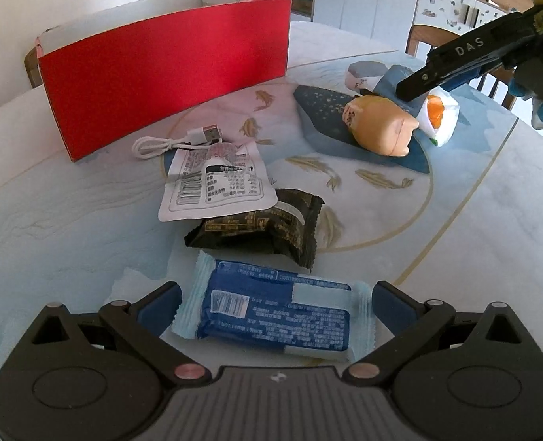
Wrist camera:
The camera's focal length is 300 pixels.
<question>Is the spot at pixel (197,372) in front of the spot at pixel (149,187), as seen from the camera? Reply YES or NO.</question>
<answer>YES</answer>
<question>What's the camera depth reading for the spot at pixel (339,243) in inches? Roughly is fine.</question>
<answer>7</answer>
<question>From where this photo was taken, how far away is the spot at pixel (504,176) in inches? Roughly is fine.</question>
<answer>10</answer>
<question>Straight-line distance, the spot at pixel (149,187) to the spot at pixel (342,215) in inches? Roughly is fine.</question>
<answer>6</answer>
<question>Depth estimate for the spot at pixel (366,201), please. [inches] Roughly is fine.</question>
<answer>8</answer>
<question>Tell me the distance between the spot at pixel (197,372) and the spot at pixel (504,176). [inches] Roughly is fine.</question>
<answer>13</answer>
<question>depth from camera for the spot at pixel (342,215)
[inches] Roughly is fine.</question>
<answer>8</answer>
